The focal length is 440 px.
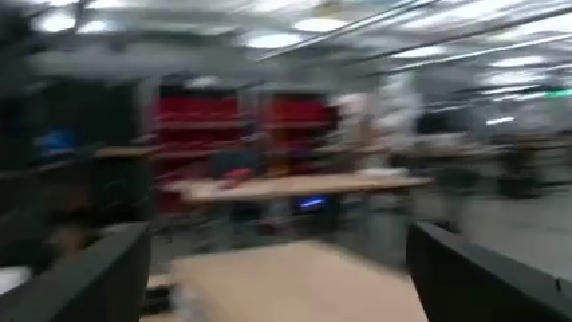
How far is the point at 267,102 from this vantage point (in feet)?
14.808

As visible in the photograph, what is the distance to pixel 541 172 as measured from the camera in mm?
5050

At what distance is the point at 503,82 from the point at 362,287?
5.376 metres

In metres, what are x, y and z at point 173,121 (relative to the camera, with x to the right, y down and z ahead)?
(-1.055, -0.368, 3.938)

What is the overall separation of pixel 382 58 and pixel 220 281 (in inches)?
207.55

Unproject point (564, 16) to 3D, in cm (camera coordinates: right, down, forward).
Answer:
(292.4, -152.7, 493.4)

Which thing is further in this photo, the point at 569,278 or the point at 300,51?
the point at 300,51

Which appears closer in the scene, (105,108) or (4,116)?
(4,116)

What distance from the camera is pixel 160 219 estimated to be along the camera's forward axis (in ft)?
12.097

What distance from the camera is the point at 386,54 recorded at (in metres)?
5.389

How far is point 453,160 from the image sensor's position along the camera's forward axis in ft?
12.140

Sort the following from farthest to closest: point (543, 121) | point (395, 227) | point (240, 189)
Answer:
point (543, 121), point (395, 227), point (240, 189)

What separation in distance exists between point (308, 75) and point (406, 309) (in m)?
4.912

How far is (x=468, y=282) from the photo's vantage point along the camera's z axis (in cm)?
8.6

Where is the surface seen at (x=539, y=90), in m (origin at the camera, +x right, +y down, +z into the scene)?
(2.770, -0.777, 5.115)

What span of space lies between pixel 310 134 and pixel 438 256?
4604 mm

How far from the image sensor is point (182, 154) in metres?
3.911

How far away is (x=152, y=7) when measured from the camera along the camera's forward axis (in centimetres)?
416.8

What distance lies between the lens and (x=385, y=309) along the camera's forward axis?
365 millimetres

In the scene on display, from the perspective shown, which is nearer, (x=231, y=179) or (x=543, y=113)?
(x=231, y=179)

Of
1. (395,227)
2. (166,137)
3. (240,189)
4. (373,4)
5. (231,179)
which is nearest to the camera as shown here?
(240,189)

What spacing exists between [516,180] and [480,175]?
1.203 feet

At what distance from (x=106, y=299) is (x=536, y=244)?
4243mm
